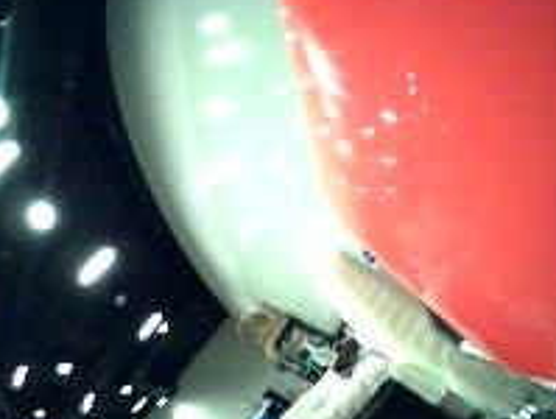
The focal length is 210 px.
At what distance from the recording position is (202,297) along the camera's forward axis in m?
5.754

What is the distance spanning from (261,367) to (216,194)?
5.894 metres

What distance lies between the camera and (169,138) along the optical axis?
5.769 ft

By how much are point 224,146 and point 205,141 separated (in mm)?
187

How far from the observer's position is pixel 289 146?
89.4 cm

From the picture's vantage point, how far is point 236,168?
1.231 metres

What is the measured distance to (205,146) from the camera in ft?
4.273

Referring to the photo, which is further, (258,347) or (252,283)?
(258,347)

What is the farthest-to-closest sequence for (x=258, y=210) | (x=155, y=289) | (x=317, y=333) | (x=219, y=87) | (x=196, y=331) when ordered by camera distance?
(x=196, y=331), (x=155, y=289), (x=317, y=333), (x=258, y=210), (x=219, y=87)

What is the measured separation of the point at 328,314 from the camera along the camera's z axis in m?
1.751

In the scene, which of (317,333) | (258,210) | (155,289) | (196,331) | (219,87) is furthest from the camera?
(196,331)

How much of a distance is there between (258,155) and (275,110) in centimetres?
27.2

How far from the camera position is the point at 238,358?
18.299ft

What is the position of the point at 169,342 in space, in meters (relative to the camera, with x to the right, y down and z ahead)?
(-2.992, 3.394, 4.815)

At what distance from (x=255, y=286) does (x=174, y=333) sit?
4337 mm

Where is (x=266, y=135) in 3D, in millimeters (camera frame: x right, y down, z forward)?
(-58, -332, 939)

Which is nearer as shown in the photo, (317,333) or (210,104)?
(210,104)

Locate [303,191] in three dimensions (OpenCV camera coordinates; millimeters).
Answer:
(116, -86, 1003)

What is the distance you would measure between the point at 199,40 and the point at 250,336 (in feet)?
9.090

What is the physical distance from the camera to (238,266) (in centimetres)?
229.6

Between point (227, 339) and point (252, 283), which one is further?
point (227, 339)

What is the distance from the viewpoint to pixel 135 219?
3701 mm

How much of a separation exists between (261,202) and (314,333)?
6.023 feet
